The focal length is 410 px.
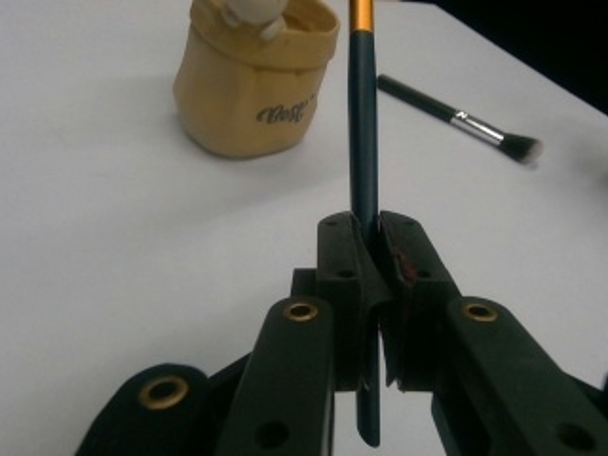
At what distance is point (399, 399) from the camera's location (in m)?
0.166

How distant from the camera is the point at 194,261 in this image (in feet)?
0.615

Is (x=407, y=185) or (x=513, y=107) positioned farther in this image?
(x=513, y=107)

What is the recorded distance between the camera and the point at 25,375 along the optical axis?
13.9 centimetres

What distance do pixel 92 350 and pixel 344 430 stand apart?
95 mm

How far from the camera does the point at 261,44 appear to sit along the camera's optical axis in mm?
195

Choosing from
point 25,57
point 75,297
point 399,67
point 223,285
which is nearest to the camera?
point 75,297

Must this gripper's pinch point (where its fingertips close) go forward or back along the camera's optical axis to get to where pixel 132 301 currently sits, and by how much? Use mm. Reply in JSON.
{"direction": "forward", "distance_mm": 54}

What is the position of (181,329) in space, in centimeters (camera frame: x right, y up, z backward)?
(-4.8, -4.0, -16.4)

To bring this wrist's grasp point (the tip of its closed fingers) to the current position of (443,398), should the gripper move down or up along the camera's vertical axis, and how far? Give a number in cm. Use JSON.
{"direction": "down", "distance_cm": 2.4}

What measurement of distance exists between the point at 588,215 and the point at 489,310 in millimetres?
306

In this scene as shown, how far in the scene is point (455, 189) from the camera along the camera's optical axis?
284 millimetres

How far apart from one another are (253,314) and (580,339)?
18.0cm

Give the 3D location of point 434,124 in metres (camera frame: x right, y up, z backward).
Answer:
(0.110, 0.088, -0.343)

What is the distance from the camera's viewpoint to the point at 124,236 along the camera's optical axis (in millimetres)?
187

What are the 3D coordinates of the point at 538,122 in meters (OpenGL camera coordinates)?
(0.242, 0.109, -0.411)

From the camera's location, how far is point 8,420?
130mm

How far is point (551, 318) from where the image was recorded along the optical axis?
0.730 feet

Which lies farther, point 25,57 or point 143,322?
point 25,57

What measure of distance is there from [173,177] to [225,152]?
32 mm

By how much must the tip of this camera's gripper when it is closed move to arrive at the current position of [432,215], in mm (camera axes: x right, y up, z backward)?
(66, 16, -144)

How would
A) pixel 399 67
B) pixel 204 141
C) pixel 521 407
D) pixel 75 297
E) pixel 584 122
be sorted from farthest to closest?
pixel 584 122 > pixel 399 67 > pixel 204 141 > pixel 75 297 > pixel 521 407

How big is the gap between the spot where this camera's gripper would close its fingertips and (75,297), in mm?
116

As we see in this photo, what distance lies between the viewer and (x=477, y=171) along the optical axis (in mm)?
309

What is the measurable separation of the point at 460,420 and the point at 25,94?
0.268 metres

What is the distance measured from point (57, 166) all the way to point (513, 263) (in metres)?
0.257

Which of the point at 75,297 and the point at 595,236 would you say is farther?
the point at 595,236
